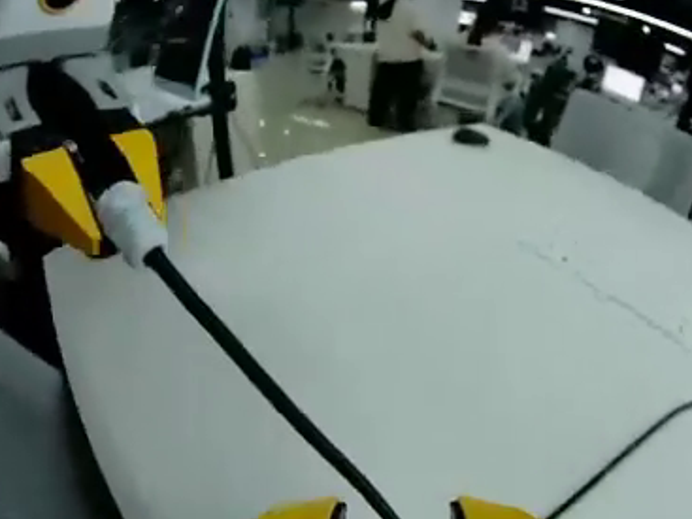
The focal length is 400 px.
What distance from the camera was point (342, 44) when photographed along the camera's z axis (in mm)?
4068

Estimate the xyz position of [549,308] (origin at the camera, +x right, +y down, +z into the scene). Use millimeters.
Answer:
(240, 54, 427)

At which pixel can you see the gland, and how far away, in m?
(132, 227), 0.122 m

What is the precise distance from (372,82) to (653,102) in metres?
2.663

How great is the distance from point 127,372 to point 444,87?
3076mm

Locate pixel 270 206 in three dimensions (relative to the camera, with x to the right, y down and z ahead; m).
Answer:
(-0.114, -0.081, 0.597)

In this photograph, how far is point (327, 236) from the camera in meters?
0.526

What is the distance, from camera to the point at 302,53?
17.037ft

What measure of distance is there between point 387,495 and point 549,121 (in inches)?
102.71

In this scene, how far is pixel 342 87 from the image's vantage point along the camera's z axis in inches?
166.68

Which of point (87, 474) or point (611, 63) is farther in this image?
point (611, 63)

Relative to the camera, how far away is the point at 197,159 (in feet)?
6.659

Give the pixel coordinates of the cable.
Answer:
(270, 397)

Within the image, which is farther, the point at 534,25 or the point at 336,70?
the point at 336,70

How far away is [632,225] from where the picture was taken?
2.184ft

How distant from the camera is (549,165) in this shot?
904 millimetres

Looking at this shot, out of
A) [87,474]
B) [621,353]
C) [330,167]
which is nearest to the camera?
[87,474]

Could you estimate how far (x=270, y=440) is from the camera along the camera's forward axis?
10.98 inches

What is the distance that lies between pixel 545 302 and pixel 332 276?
256 millimetres
